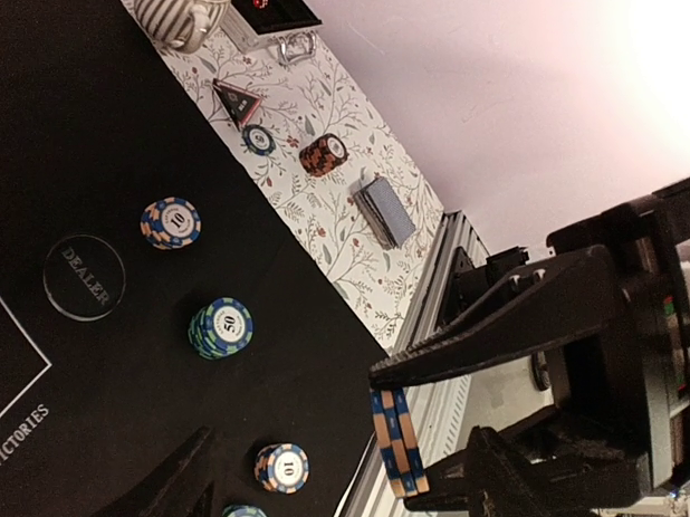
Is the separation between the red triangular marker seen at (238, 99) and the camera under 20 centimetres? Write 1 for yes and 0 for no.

0

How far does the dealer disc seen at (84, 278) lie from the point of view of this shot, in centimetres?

I'd estimate 21.4 centimetres.

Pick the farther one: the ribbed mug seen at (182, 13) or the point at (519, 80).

Looks like the point at (519, 80).

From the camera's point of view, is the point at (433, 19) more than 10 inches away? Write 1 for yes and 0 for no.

1

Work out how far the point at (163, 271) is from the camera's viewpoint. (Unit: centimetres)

Around 26.5 centimetres.

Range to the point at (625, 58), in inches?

Approximately 18.0 inches.

